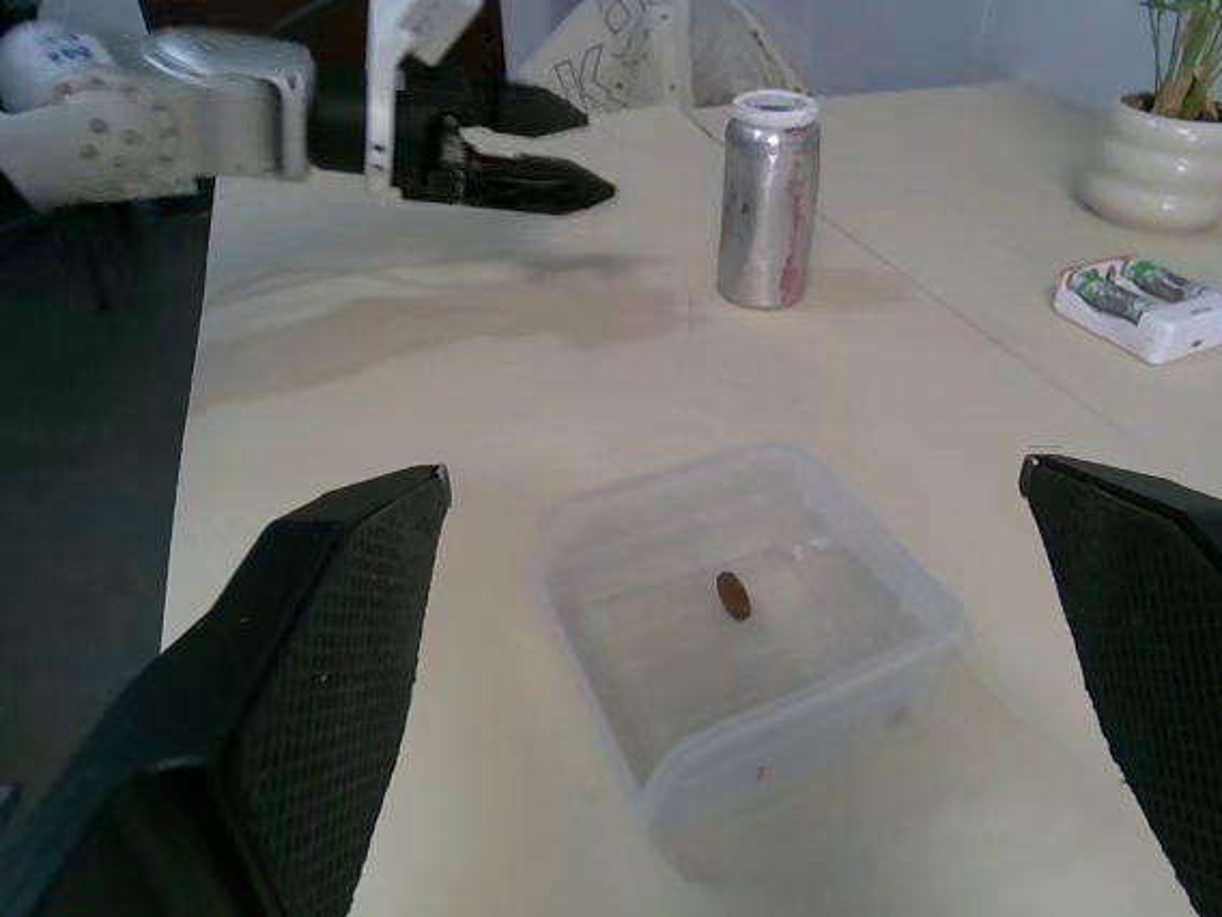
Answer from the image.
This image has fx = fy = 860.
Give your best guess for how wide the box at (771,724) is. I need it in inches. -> approximately 4.9 inches
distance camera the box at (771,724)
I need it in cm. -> approximately 24.4 centimetres
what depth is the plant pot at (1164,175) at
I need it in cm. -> approximately 59.5 centimetres
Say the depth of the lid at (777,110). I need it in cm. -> approximately 44.6 centimetres
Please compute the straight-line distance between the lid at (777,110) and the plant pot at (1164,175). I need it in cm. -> approximately 32.6 centimetres
